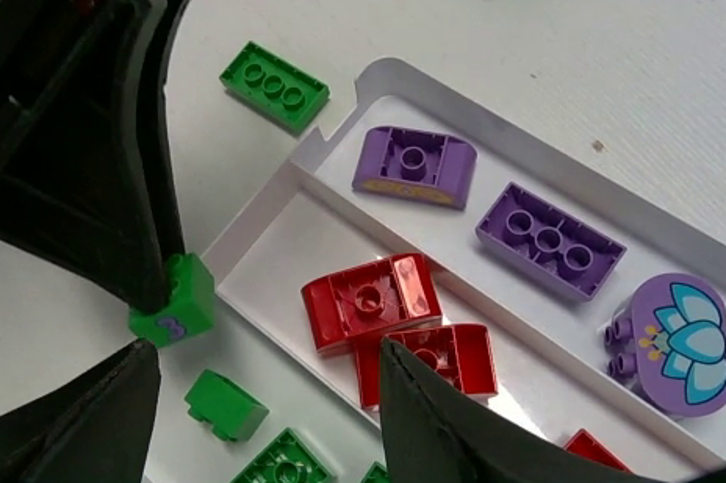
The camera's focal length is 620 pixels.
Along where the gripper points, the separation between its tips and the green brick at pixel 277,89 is 24.5 centimeters.
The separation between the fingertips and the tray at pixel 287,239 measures 20.6 centimeters.
